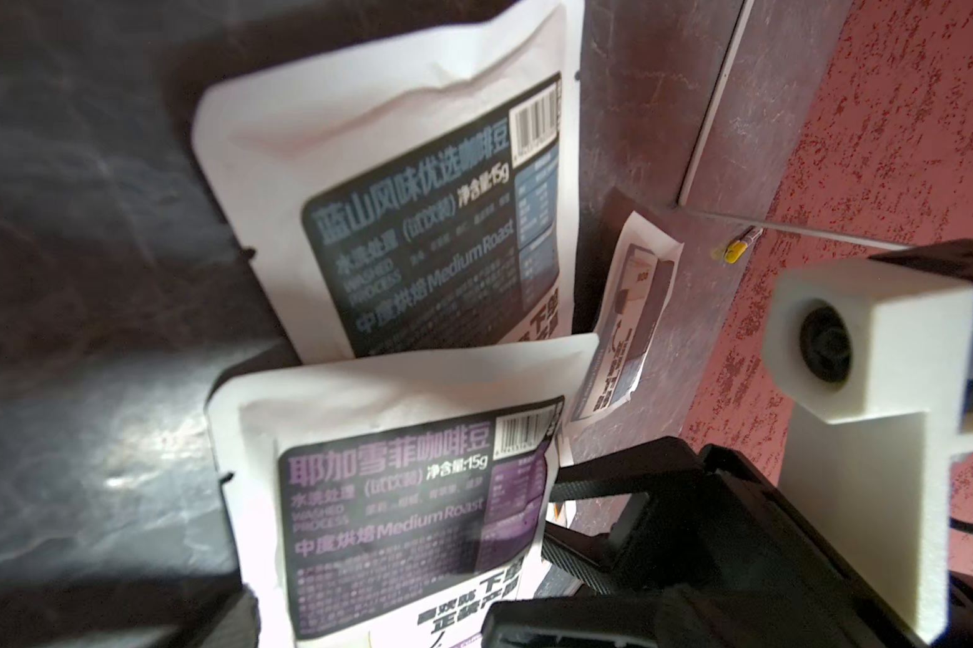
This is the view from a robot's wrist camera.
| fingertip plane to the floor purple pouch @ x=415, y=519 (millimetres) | 17 |
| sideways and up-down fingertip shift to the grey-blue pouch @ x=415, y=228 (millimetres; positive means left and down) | [+9, -73] |
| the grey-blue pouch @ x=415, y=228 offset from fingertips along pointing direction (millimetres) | 28 |
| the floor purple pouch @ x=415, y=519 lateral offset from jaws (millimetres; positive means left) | +11 |
